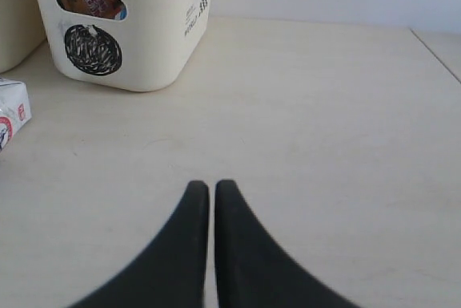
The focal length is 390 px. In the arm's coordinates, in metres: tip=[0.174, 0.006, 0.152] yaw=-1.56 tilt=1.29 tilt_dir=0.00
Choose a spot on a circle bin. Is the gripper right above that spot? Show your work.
Circle bin: at (145, 50)
Spot straight below the gripper: below the picture
Offset right in the picture ≈ -0.068 m
Offset up in the picture ≈ 0.297 m
Picture right, in the arm's axes = (cos(yaw), sin(yaw)) = (cos(-1.56), sin(-1.56)) = (0.011, -1.000)
Picture up, in the arm's axes = (-sin(yaw), cos(yaw)) = (1.000, 0.011)
Move = offset right × picture right + offset up × picture up = -0.068 × (0.011, -1.000) + 0.297 × (1.000, 0.011) = (0.296, 0.071) m
New position = tip + move = (0.174, 0.006) + (0.296, 0.071) = (0.470, 0.077) m
Distance to move = √(0.296² + 0.071²) = 0.304 m
Lined up (within 0.02 m)? 0.304 ≥ 0.02, so no
